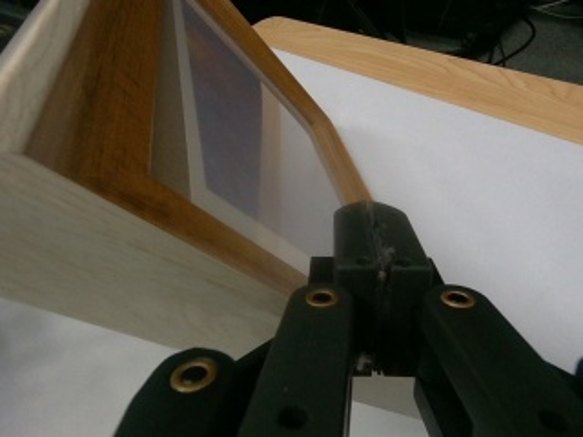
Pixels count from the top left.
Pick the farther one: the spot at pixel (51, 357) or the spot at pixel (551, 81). the spot at pixel (551, 81)
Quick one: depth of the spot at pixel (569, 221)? 22.8 centimeters
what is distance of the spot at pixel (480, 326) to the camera 6.2 centimeters
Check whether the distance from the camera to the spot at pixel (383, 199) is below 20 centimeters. no
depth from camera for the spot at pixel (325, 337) 6.2 centimeters
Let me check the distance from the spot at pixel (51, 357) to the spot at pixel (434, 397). 27.4 centimeters
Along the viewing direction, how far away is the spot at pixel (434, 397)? 7.1 centimeters
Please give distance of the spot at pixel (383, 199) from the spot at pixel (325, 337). 22.9 centimeters
